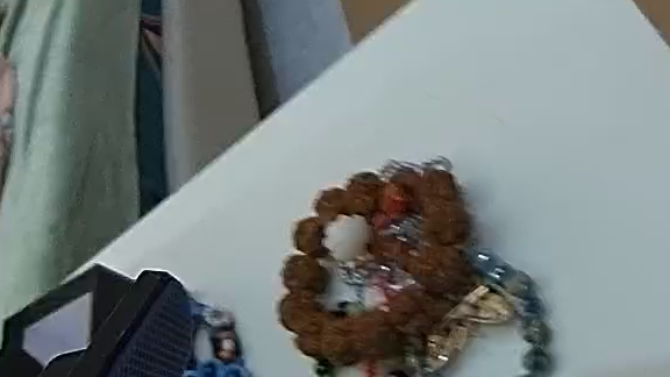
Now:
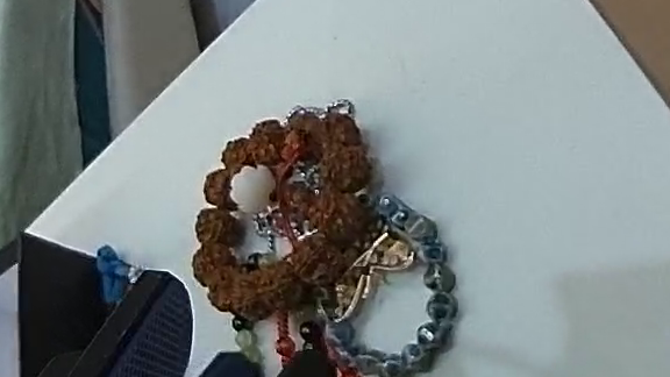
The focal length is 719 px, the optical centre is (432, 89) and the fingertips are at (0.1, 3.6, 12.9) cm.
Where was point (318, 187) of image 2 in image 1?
[415, 240]
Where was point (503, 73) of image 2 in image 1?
[602, 139]
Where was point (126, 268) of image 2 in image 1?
[200, 307]
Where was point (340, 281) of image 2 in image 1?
[434, 331]
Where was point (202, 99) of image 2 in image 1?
[289, 148]
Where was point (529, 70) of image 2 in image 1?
[629, 136]
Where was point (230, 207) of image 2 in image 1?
[321, 255]
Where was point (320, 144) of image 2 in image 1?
[422, 199]
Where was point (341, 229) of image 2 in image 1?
[441, 282]
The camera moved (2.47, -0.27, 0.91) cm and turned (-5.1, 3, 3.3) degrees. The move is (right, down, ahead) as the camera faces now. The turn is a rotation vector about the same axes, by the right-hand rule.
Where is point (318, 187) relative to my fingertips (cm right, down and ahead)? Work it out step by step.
Match in image 1: (415, 240)
Lens distortion: small
Without the rotation = (415, 240) rotated by (5.1, -3, -3.3) degrees = (385, 176)
Disparity in x = 385 - 318 = 67 px
Pixels from centre = 385 - 432 = -47 px
Depth = (focal length * move right - pixels from centre * move ahead) / disparity = (719 * 2.47 - (-47) * 0.91) / 67 = (1775.93 - (-42.77)) / 67 = 1818.7 / 67 = 27.1 cm
Right of the camera = (x - centre x) * depth / focal length = (318 - 432) * 27.1 / 719 = -4.3 cm
Down from the camera = (y - centre y) * depth / focal length = (187 - 89) * 27.1 / 719 = 3.7 cm
From the fingertips = (right, down, depth) - fingertips = (-4.3, 3.7, 27.1) - (0.1, 3.6, 12.9) = (-4.4, 0.1, 14.2) cm
Between the fingers? no
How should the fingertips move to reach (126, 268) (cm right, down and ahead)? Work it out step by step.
Match in image 1: (200, 307)
Lens distortion: too large to triangulate
Depth ≈ 33.3 cm
Right of the camera ≈ -15.5 cm
Down from the camera ≈ 9.0 cm
From the fingertips = (right, down, depth) - fingertips = (-15.5, 9.0, 33.3) - (0.1, 3.6, 12.9) = (-15.6, 5.4, 20.4) cm
Between the fingers? no
